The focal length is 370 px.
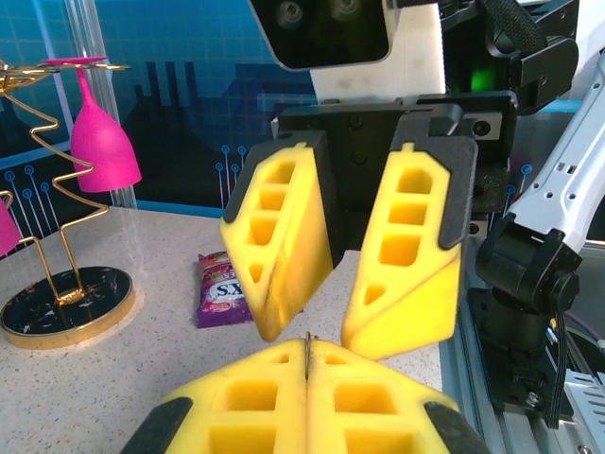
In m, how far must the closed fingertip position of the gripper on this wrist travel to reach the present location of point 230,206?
0.057

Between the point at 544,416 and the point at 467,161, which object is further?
the point at 544,416

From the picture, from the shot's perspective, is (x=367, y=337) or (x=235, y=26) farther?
(x=235, y=26)

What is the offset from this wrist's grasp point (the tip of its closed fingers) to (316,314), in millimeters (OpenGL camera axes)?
(17, -81, -391)

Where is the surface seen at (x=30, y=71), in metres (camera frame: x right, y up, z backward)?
(-0.274, 0.156, -0.367)

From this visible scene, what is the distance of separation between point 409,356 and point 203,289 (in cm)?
27.4

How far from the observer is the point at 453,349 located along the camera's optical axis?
42.7 cm

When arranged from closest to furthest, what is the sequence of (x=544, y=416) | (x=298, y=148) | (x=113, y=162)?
(x=298, y=148)
(x=544, y=416)
(x=113, y=162)

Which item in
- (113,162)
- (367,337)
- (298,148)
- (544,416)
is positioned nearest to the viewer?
(367,337)

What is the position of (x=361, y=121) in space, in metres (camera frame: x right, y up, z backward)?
(0.022, 0.039, -0.135)

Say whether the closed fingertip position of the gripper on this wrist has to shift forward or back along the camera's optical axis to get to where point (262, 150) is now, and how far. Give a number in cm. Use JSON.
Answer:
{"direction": "forward", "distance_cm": 4.2}

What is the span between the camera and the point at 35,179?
67.3 cm

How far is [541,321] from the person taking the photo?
0.378 meters

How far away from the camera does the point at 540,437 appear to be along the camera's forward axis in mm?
326

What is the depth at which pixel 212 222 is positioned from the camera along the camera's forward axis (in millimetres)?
744

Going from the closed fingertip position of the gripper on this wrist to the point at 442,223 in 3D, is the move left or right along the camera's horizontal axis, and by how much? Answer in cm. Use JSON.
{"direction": "right", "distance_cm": 3.5}

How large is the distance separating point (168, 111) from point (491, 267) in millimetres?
677

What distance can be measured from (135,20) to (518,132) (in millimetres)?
731

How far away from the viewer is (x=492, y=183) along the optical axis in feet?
0.443

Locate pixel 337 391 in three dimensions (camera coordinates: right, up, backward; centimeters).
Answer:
(0.7, -3.1, -7.0)

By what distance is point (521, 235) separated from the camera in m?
0.363

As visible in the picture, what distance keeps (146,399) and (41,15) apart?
69.3 centimetres

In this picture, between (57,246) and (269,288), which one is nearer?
(269,288)

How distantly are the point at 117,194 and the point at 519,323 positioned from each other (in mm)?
824

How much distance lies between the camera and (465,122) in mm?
131

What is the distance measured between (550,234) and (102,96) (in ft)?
2.716

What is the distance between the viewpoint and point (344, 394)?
7.2 cm
